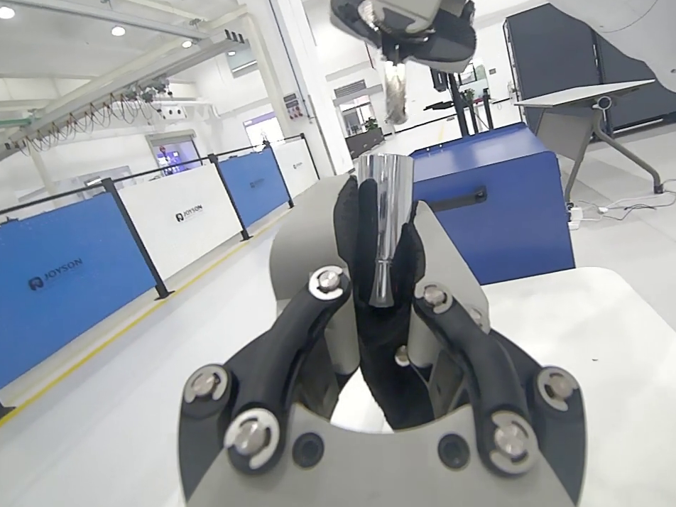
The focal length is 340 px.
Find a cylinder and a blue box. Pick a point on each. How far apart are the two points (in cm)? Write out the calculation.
Cylinder: pixel (391, 172), depth ≈ 11.3 cm
Blue box: pixel (510, 232), depth ≈ 66.1 cm
Difference across the image ≈ 24.8 cm
Depth difference = 66.1 - 11.3 = 54.8 cm
Distance = √(difference across the image² + depth difference²) = √(24.8² + 54.8²) = 60.2 cm
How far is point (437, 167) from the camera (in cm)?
78.4
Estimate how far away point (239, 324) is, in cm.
219.8
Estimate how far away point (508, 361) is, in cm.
7.2
